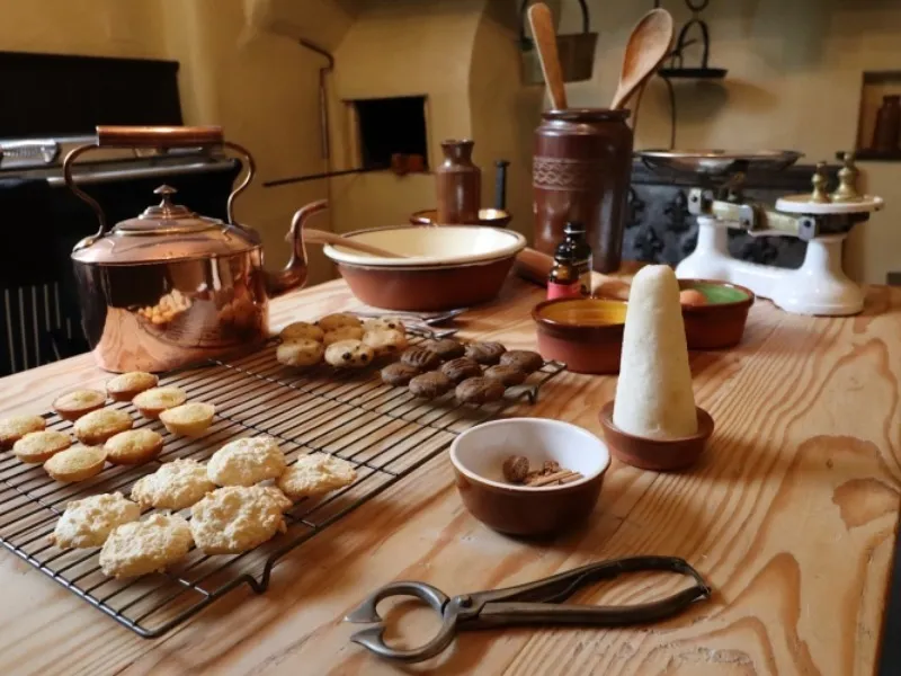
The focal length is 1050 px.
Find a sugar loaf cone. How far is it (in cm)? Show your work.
Position in the image: (656, 362)
Endpoints: (653, 265), (656, 436)
Span in pixels = √((656 - 653)² + (436 - 265)²) = 171 px
Physical span ≈ 15.4 cm
Distance = focal length × physical span / span in pixels = 1050 × 15.4 / 171 = 94.6 cm
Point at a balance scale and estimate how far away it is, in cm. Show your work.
Position in the image: (768, 222)
Endpoints: (640, 154), (863, 294)
Span in pixels = √((863 - 640)² + (294 - 154)²) = 263 px
Physical span ≈ 35.7 cm
Distance = focal length × physical span / span in pixels = 1050 × 35.7 / 263 = 142.5 cm
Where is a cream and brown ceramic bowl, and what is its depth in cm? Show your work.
Position in the image: (429, 266)
Endpoints: (339, 270), (515, 257)
Span in pixels = √((515 - 339)² + (270 - 257)²) = 176 px
Physical span ≈ 23.3 cm
Distance = focal length × physical span / span in pixels = 1050 × 23.3 / 176 = 139.0 cm
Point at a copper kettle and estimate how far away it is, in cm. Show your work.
Position in the image: (176, 270)
Endpoints: (167, 129), (183, 365)
Span in pixels = √((183 - 167)² + (365 - 129)²) = 237 px
Physical span ≈ 26.4 cm
Distance = focal length × physical span / span in pixels = 1050 × 26.4 / 237 = 117.0 cm
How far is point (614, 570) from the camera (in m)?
0.812
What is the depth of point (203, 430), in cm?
100.5
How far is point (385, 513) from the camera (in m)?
0.896
